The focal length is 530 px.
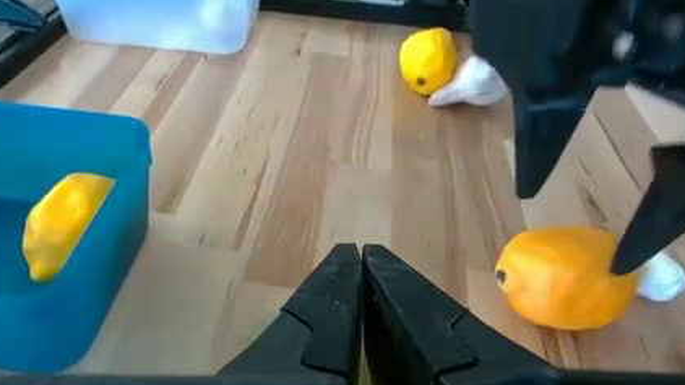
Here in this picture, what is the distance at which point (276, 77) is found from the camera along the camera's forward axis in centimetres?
46.5

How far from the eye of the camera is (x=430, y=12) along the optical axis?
562 mm

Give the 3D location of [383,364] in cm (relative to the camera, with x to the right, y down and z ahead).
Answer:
(0.6, 2.7, 8.3)

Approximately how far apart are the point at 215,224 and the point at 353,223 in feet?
0.282

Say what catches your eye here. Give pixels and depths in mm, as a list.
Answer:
- yellow fruit (67, 221): 251 mm

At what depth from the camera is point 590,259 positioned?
0.857ft

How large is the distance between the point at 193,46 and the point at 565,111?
0.341 meters

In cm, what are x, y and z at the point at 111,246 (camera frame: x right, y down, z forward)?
(-11.2, 2.6, 25.0)

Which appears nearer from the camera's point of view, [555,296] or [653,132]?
[555,296]

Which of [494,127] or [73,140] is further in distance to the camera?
[494,127]

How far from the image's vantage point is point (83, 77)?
0.435 m

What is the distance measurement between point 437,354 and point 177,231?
27.3cm

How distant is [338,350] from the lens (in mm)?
63

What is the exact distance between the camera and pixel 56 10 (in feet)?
1.578

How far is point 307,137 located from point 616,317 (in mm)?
233

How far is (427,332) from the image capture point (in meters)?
0.069

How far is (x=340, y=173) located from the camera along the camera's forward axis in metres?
0.371

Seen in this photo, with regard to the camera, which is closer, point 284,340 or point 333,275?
point 284,340
